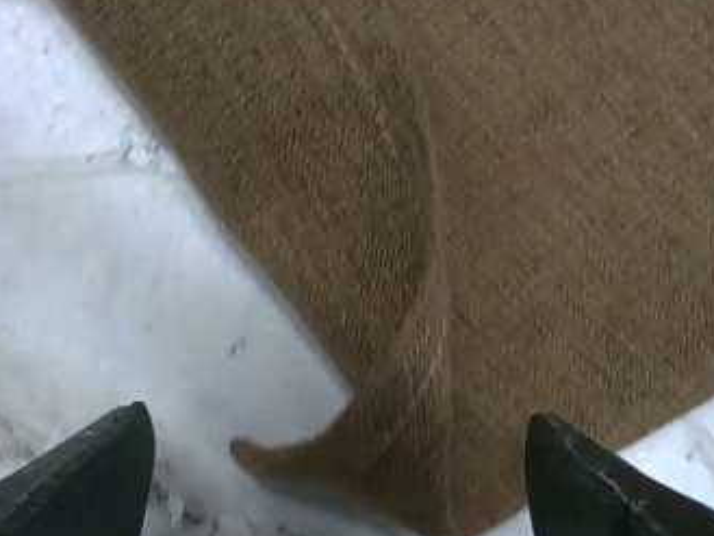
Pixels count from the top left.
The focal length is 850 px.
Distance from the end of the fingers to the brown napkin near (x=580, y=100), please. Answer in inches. 3.6 in.
